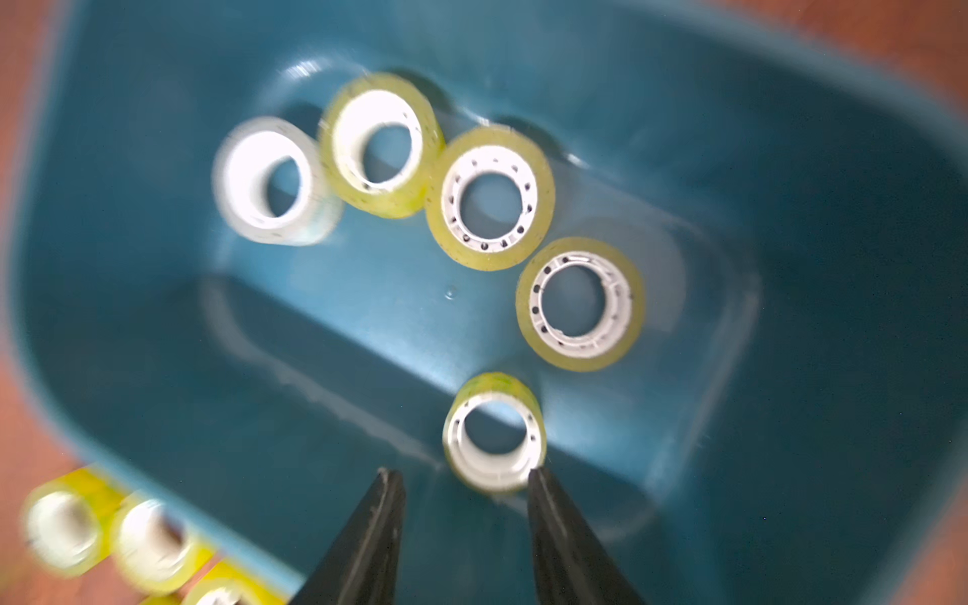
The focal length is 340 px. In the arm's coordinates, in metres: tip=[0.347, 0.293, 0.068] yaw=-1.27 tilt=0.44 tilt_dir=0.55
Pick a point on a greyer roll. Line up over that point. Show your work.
Greyer roll: pixel (274, 181)
Going straight down, the gripper lands at: (488, 420)
Gap right in the image ~ -0.096 m
Gap up in the image ~ 0.097 m
Image right, in the arm's axes = (cos(yaw), sin(yaw)) = (cos(-1.27), sin(-1.27)) = (0.296, -0.955)
Image up, in the arm's axes = (-sin(yaw), cos(yaw)) = (0.955, 0.296)
Move = gap right * image right + gap up * image up = -0.096 * (0.296, -0.955) + 0.097 * (0.955, 0.296) = (0.064, 0.120) m
New position = tip + move = (0.347, 0.293) + (0.064, 0.120) = (0.411, 0.413) m
Distance to move = sqrt(0.064**2 + 0.120**2) = 0.136 m
Lined up already (within 0.02 m)? 0.136 >= 0.02, so no
